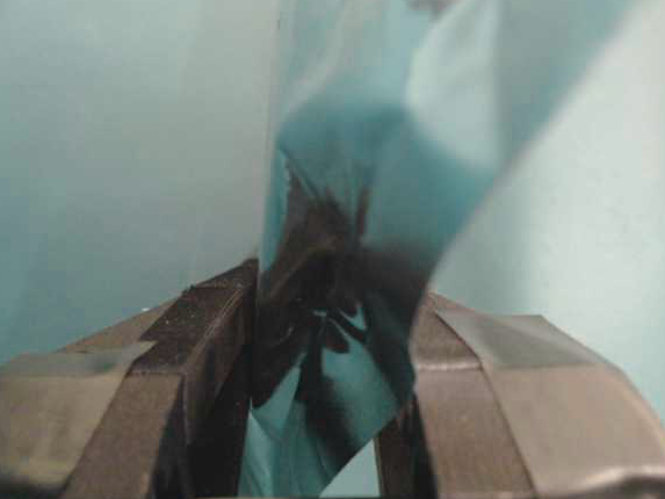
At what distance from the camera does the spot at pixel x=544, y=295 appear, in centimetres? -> 16.4 centimetres
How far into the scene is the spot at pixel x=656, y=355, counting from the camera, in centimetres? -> 16.0 centimetres
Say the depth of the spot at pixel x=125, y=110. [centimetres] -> 17.1 centimetres
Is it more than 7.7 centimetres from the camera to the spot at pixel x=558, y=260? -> Yes
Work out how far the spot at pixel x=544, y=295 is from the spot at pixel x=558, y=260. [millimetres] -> 9 millimetres
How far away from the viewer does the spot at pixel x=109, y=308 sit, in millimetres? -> 150 millimetres
